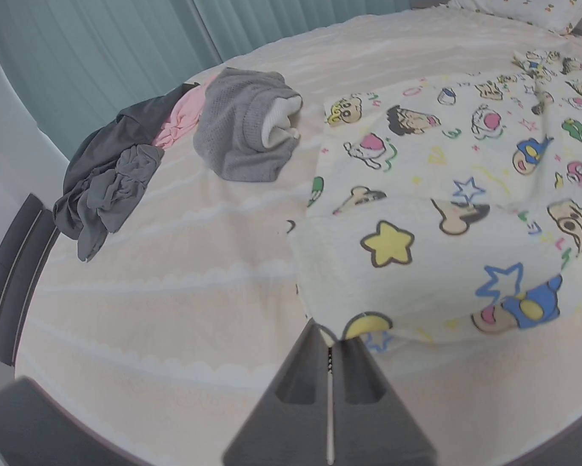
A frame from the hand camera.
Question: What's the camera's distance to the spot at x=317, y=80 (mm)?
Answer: I'd say 356 millimeters.

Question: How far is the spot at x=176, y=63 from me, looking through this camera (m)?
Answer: 1.074 meters or so.

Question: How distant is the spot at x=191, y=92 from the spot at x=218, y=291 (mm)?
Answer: Estimated: 477 millimeters.

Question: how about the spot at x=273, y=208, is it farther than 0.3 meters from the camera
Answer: no

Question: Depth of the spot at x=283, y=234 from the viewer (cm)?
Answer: That's 18.8 centimeters.

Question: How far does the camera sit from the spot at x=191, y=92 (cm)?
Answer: I'd estimate 43.4 centimeters.

